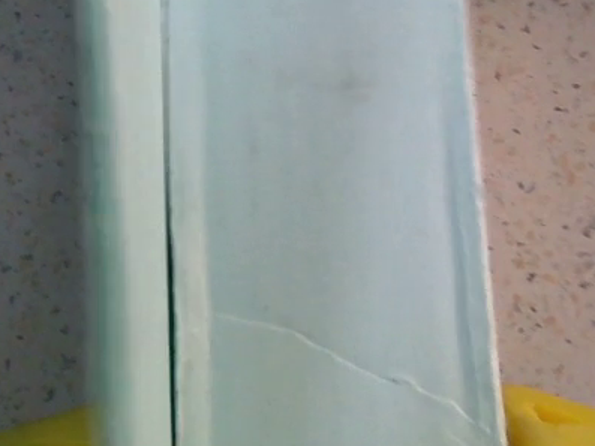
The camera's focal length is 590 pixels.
Input: What's the distance from my viewpoint to the spot at x=415, y=142? Use a full sentence.
Output: The range from the camera to the spot at x=415, y=142 is 67 millimetres.
Input: Give the depth of the spot at x=451, y=407 relative to the camera. Use a full sentence.
Output: The spot at x=451, y=407 is at a depth of 67 millimetres.
Input: Checking: how far is the spot at x=361, y=347 from my camera right now? Use a full sentence.
Output: Relative to the camera, the spot at x=361, y=347 sits at a depth of 66 millimetres.
Input: Depth of the spot at x=442, y=316 from the viewer? Use a full sentence.
Output: From where the picture was taken, the spot at x=442, y=316 is about 67 millimetres away.
Input: How far away does the spot at x=442, y=232 sit from the point where this was shot? Use a full sentence.
Output: The distance between the lens and the spot at x=442, y=232 is 67 millimetres.
Input: what is distance of the spot at x=168, y=222 to the camera
Use a full sentence.
Output: The spot at x=168, y=222 appears at a camera distance of 65 millimetres.
